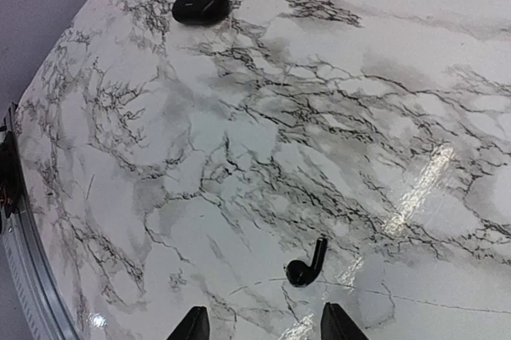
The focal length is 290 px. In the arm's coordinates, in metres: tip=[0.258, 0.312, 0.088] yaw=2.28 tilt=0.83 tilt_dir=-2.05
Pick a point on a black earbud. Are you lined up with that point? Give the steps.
Black earbud: at (301, 275)
Going straight down, the gripper lands at: (314, 294)
Gap right in the picture ≈ -0.008 m
Gap up in the picture ≈ 0.012 m
Picture right, in the arm's axes = (cos(yaw), sin(yaw)) = (cos(2.28), sin(2.28)) = (-0.651, 0.759)
Picture up, in the arm's axes = (-sin(yaw), cos(yaw)) = (-0.759, -0.651)
Move = gap right * picture right + gap up * picture up = -0.008 * (-0.651, 0.759) + 0.012 * (-0.759, -0.651) = (-0.004, -0.014) m
New position = tip + move = (0.258, 0.312) + (-0.004, -0.014) = (0.254, 0.298) m
Length of the move = sqrt((-0.004)^2 + (-0.014)^2) = 0.015 m
Lined up (within 0.02 m)? 0.015 < 0.02, so yes
